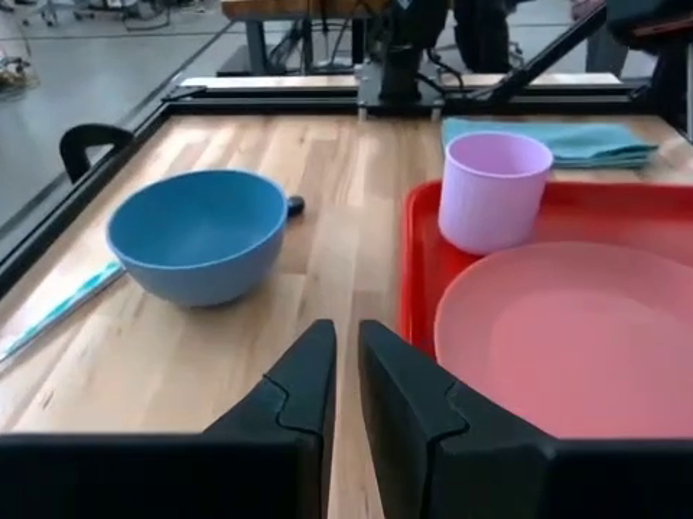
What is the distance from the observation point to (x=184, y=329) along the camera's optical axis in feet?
1.241

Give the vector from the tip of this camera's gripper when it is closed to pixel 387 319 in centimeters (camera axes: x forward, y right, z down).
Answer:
(27.8, 3.2, 2.9)

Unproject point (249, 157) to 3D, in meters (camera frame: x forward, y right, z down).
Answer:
(0.622, -0.132, -0.137)

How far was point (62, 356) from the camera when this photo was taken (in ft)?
1.161

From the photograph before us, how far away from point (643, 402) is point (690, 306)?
0.389ft

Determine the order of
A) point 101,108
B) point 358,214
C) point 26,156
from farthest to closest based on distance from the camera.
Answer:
point 101,108
point 26,156
point 358,214

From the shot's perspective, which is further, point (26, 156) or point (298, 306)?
point (26, 156)

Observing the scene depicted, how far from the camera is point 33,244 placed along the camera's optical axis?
1.473 ft

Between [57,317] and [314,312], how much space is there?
0.723 feet

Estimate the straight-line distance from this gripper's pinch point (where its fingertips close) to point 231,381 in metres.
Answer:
0.254

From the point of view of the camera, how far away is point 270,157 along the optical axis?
0.621 metres

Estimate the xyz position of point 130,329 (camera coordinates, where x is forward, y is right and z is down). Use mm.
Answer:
(378, -182, 59)

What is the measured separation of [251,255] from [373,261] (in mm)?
135

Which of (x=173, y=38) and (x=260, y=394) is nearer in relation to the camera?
(x=260, y=394)

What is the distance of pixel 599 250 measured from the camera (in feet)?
1.455

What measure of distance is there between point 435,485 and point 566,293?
0.372m

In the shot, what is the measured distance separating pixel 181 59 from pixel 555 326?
4.310 m

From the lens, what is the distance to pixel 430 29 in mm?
654

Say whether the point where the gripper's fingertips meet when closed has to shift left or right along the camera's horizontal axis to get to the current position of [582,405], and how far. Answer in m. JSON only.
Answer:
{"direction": "right", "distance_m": 0.154}

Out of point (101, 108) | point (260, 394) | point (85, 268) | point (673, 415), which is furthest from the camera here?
point (101, 108)

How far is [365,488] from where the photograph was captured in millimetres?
277

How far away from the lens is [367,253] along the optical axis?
1.505 feet

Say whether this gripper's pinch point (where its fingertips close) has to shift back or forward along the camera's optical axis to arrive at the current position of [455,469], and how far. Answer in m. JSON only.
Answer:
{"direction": "back", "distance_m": 0.052}

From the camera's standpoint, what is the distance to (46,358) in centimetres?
35.2

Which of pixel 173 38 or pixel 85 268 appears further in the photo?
pixel 173 38

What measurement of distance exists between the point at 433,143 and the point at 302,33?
186.6 centimetres

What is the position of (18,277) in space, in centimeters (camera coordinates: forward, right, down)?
(42.2, -31.6, 1.7)
